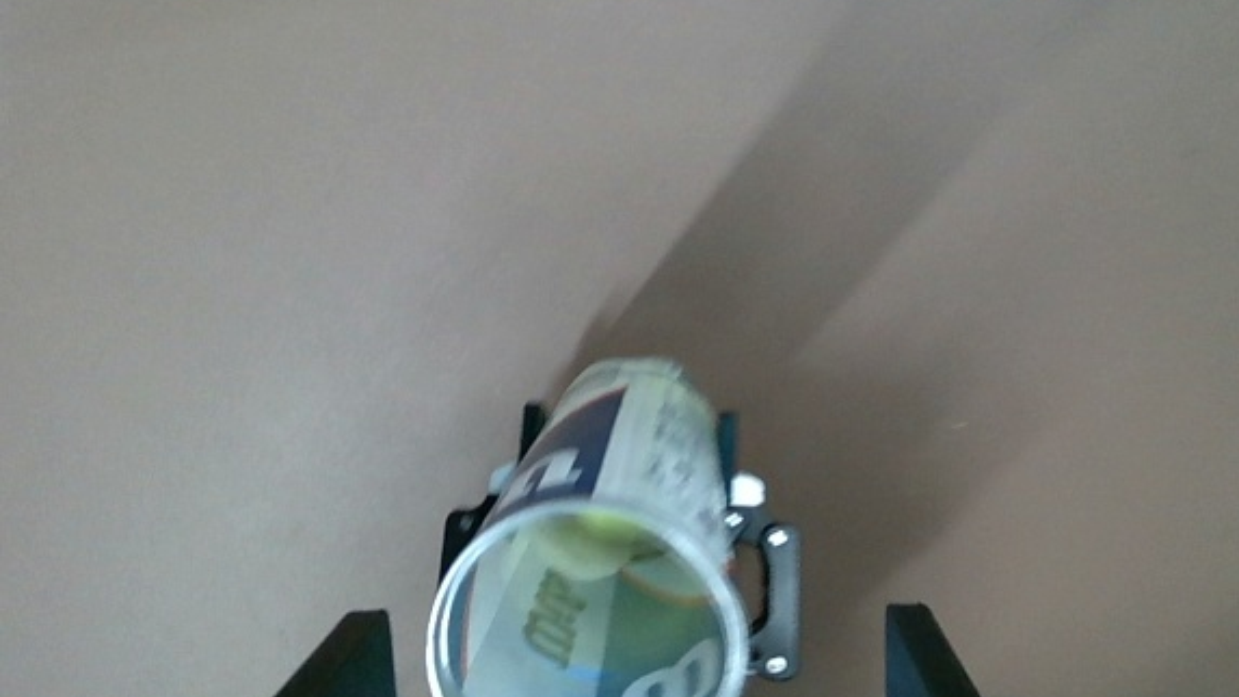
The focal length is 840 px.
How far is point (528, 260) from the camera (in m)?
0.379
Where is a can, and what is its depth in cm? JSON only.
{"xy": [589, 633], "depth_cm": 23.4}
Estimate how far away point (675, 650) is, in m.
0.230
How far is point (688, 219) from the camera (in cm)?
37.3
